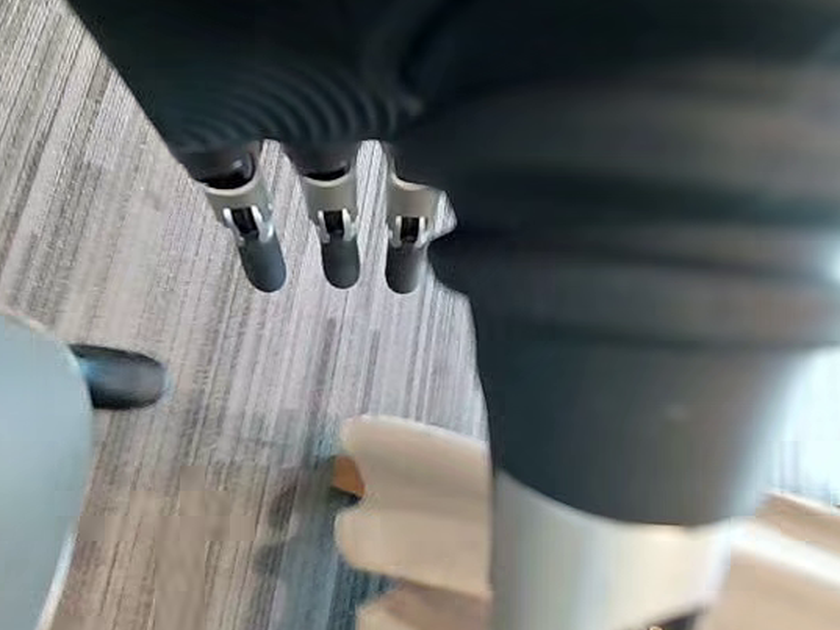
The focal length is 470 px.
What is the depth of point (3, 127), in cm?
50.6
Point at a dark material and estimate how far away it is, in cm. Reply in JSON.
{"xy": [124, 379], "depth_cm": 51.0}
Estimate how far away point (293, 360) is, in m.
0.639
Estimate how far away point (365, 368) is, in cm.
68.8
